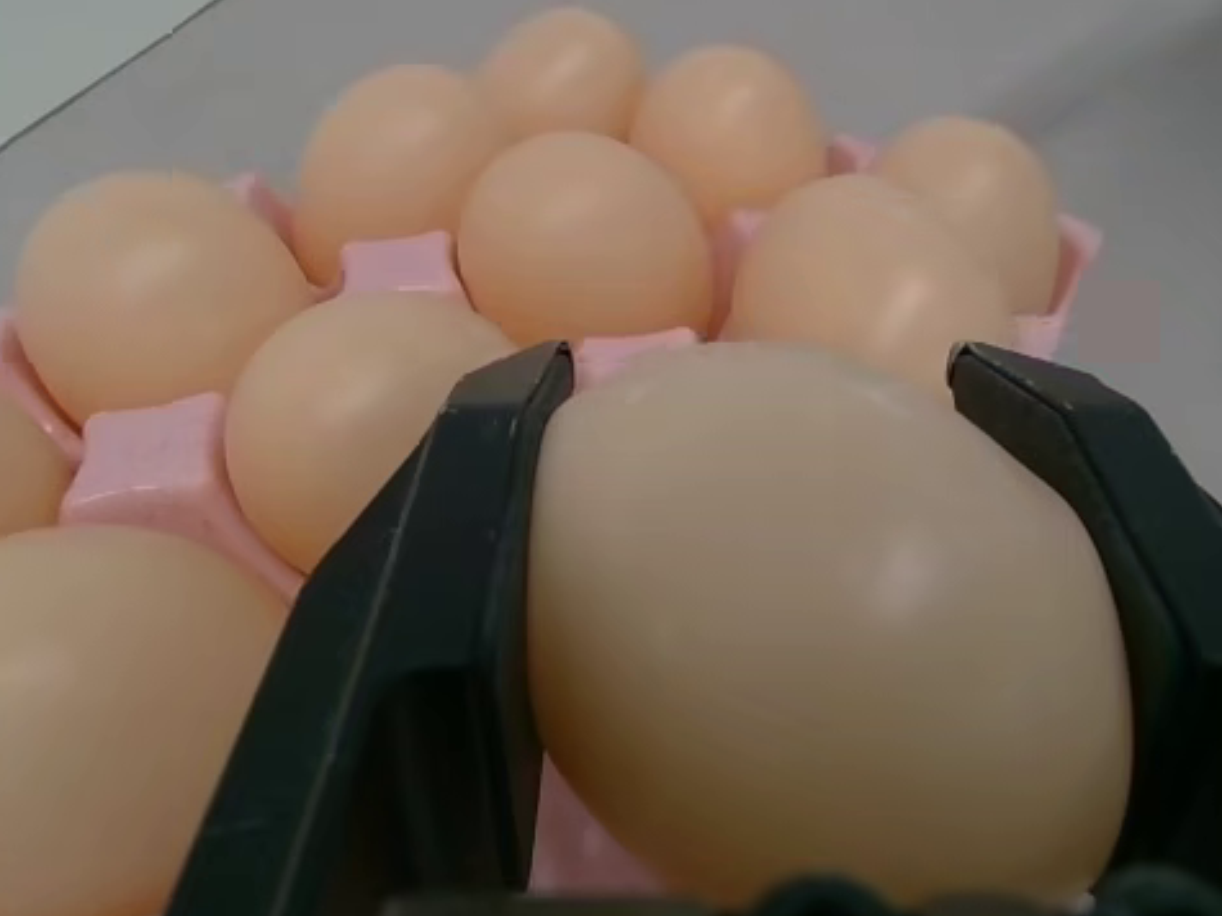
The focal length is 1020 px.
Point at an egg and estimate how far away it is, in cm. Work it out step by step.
Location: (155, 284)
Endpoints: (49, 387), (235, 201)
Span in the image = √((235 - 49)² + (387 - 201)²) = 263 px
Real span ≈ 3.7 cm
Depth = focal length × real span / span in the image = 1020 × 3.7 / 263 = 14.3 cm
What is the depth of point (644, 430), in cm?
7.5
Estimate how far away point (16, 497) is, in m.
0.112
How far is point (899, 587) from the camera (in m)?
0.064
